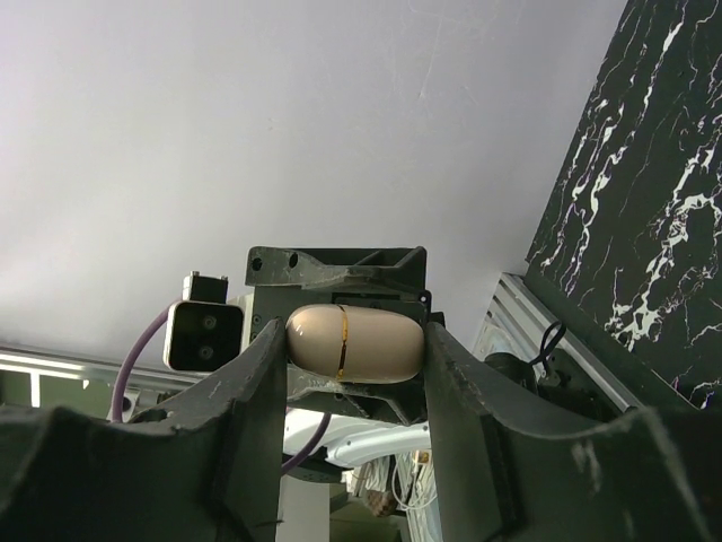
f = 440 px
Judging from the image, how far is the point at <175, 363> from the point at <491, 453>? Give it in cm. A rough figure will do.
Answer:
22 centimetres
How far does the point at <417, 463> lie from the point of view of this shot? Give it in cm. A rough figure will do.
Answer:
93 centimetres
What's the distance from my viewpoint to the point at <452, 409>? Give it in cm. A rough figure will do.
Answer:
10 centimetres
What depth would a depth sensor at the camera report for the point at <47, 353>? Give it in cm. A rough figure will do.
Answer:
74 centimetres
